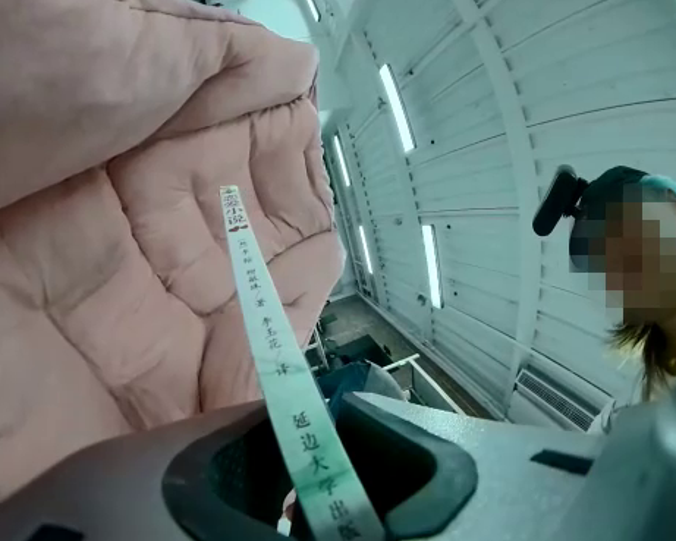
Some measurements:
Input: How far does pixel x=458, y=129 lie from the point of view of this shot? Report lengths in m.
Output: 2.187 m.
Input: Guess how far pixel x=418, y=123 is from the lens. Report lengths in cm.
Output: 269.7 cm.
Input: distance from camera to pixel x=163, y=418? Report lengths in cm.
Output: 19.0 cm.
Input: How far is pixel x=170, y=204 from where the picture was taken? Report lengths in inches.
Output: 11.7 in.
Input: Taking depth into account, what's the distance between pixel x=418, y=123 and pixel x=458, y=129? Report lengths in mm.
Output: 691 mm.
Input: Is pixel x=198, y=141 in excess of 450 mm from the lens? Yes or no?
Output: No.
